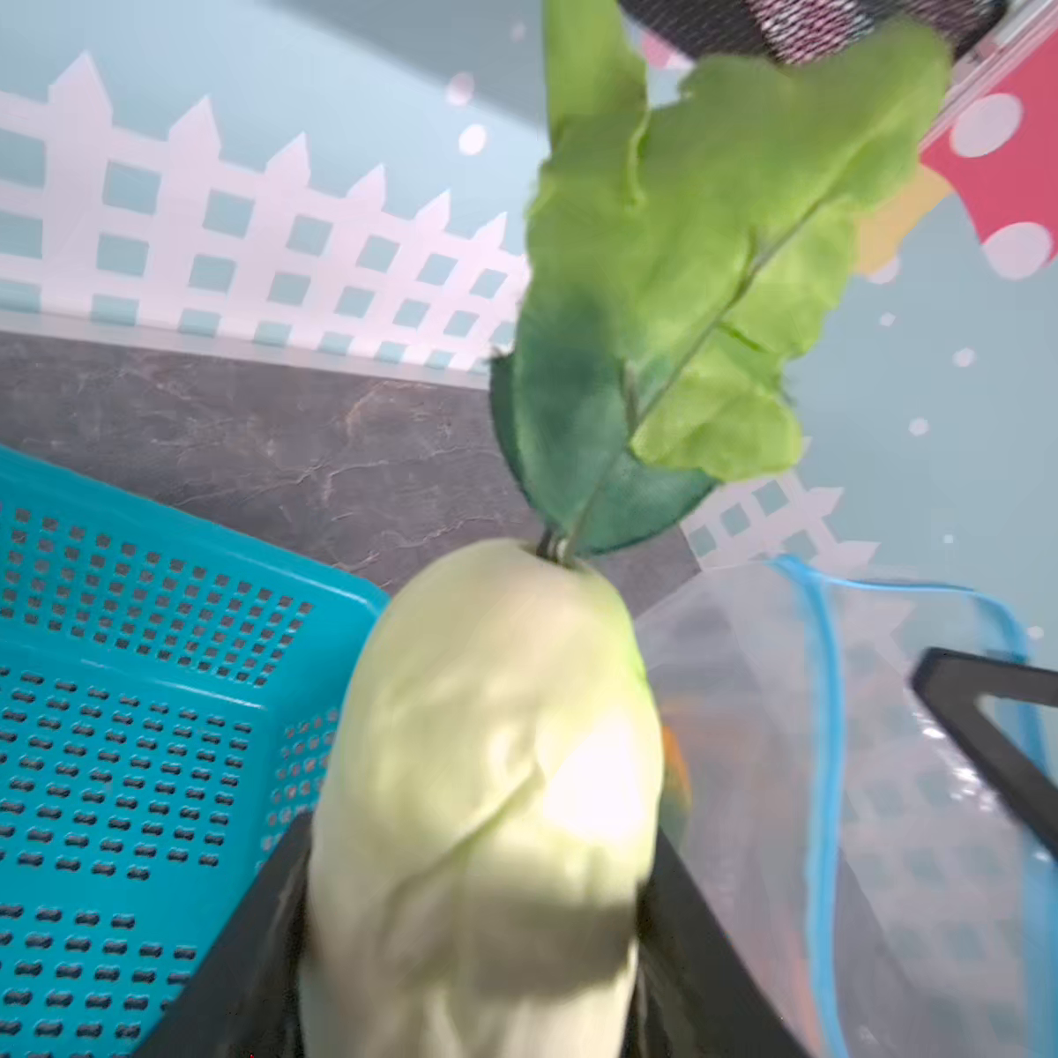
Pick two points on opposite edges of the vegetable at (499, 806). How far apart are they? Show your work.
True size: about 4.1 cm
Opposite edges: (320, 789), (657, 822)
Size in the image = sqrt((657 - 320)^2 + (822 - 789)^2) = 339 px
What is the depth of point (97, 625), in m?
0.301
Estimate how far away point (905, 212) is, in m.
0.568
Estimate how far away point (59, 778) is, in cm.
28.6
